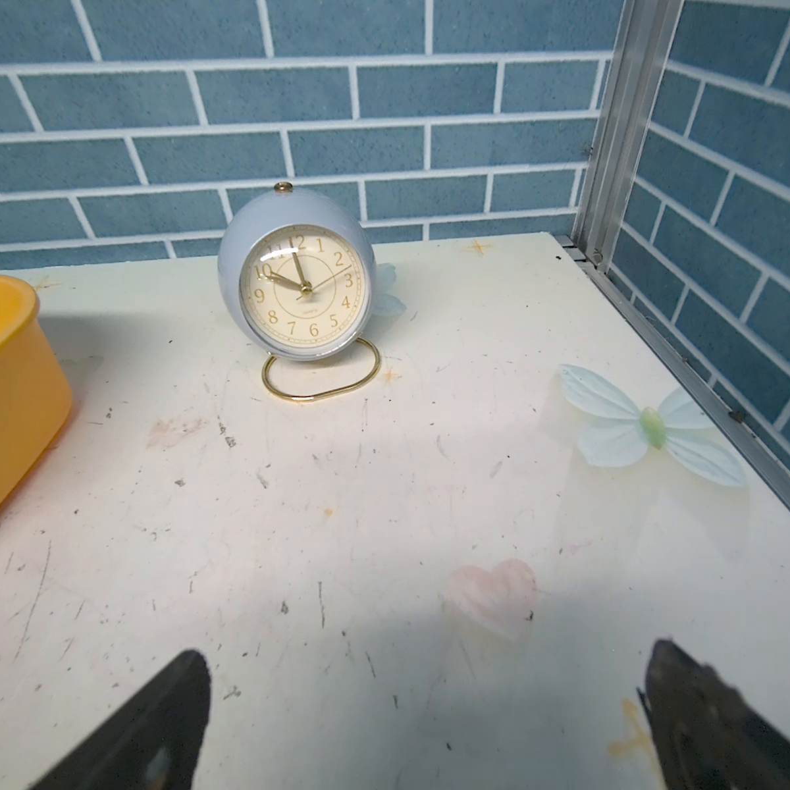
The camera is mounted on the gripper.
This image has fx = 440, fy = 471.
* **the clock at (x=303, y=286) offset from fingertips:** left by 6.2 cm, then up by 3.4 cm, then forward by 18.2 cm
